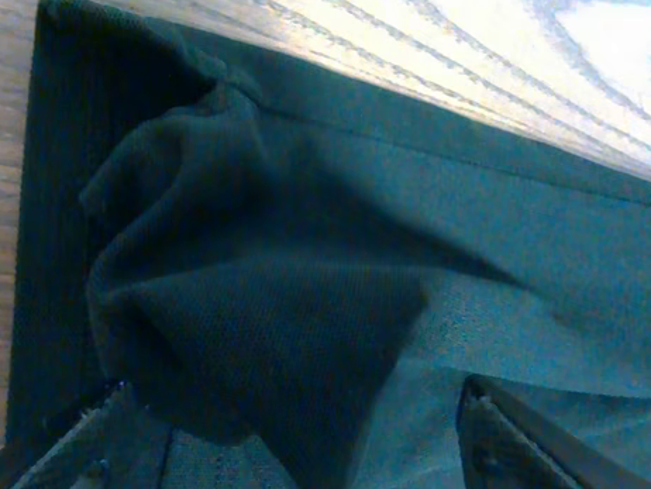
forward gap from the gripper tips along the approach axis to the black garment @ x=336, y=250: 5.7cm
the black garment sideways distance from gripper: 1.6cm right
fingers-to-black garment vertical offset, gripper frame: 0.6cm up
